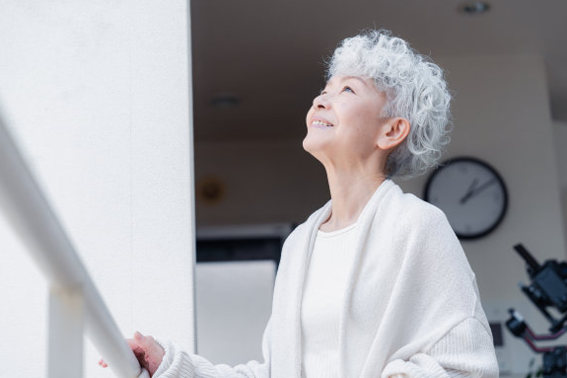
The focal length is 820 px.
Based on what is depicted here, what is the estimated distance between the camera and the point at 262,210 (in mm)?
5854

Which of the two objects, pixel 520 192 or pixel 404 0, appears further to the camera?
pixel 520 192

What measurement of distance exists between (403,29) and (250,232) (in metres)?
2.43

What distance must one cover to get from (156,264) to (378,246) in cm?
60

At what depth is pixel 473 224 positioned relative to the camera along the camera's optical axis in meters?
4.19

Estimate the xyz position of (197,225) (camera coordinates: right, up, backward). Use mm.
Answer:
(-608, -259, -5817)

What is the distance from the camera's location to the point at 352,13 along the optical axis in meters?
3.75

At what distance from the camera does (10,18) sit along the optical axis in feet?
6.25

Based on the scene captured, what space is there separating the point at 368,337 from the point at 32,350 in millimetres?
781

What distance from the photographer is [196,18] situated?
371 cm

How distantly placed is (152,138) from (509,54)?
2976 millimetres

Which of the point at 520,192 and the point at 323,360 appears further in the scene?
the point at 520,192

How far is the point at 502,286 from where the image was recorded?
419 centimetres

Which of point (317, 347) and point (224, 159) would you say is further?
point (224, 159)

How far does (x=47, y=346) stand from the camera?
0.78m

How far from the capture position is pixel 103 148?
1871 millimetres

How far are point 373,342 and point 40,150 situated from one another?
36.5 inches

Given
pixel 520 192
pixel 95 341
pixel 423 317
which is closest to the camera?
pixel 95 341

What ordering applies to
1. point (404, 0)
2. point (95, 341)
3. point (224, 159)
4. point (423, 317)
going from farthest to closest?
point (224, 159)
point (404, 0)
point (423, 317)
point (95, 341)

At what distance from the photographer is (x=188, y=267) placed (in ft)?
5.97

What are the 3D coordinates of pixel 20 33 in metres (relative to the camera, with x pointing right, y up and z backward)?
(-0.61, 0.36, -1.91)

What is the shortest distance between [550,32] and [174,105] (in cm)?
272

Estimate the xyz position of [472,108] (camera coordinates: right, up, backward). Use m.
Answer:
(1.00, 0.43, -4.33)
